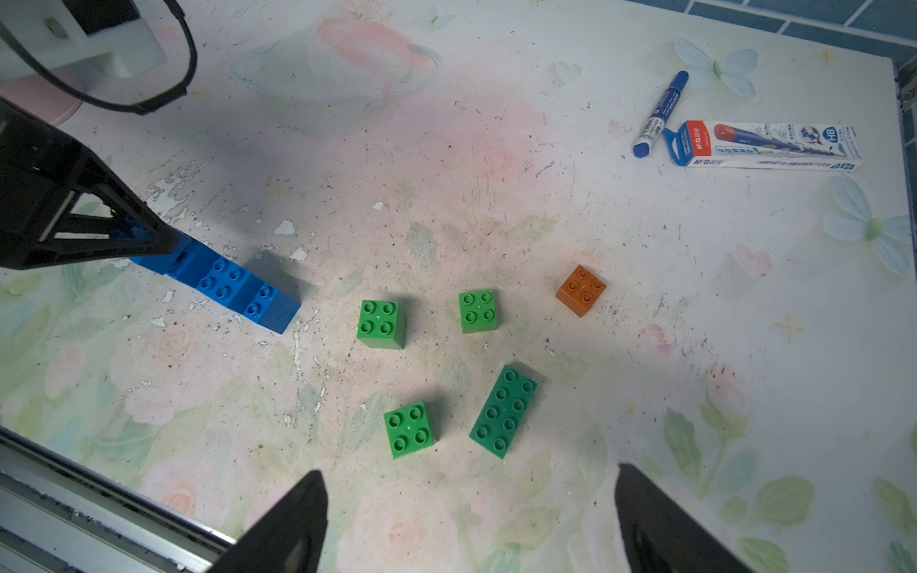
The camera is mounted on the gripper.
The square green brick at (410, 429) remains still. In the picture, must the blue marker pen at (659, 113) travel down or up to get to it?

down

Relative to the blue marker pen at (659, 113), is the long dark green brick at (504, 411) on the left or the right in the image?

left

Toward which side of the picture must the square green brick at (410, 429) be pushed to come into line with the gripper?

right

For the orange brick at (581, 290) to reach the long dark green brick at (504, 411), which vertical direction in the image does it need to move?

down

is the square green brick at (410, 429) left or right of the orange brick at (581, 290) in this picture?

left

